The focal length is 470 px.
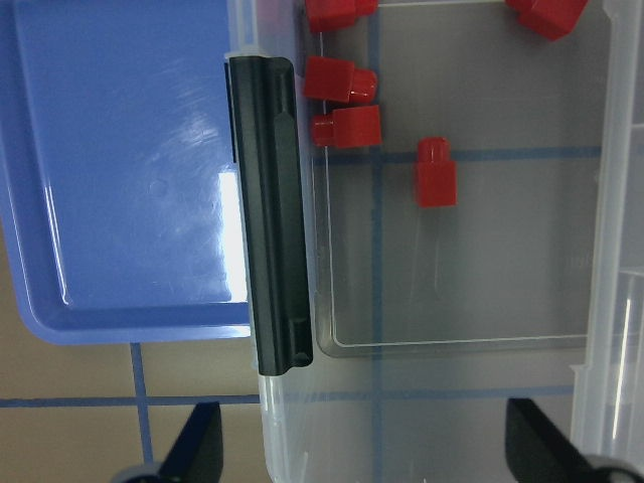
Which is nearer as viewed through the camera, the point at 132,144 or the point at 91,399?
the point at 132,144

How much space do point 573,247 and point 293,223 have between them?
0.314 m

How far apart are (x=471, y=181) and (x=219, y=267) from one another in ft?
0.814

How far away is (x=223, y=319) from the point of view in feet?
1.448

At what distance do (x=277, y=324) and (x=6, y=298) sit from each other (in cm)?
34.8

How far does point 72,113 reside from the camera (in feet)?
1.358

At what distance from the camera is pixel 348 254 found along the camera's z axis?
44.7 centimetres

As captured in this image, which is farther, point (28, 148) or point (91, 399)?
point (91, 399)

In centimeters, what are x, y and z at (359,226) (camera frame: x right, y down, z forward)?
(2.7, -1.3, 44.2)

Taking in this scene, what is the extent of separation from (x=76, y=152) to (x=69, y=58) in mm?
79

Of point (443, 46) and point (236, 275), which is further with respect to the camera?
point (236, 275)

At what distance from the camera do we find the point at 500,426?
0.484 metres

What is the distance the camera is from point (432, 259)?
44.8 cm

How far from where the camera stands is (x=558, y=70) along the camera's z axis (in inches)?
16.00

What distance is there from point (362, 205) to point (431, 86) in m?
0.121

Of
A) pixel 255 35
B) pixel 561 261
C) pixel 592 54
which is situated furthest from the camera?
pixel 561 261

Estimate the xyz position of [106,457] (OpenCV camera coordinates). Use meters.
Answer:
(-0.243, 0.235, 0.507)

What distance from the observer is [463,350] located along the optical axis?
465mm

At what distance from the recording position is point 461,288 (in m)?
0.453

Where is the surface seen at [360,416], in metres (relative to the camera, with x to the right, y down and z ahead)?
(0.031, 0.181, 0.485)

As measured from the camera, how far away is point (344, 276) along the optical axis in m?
0.452

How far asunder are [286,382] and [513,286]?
0.271m

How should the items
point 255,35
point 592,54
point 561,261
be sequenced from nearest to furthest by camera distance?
1. point 255,35
2. point 592,54
3. point 561,261
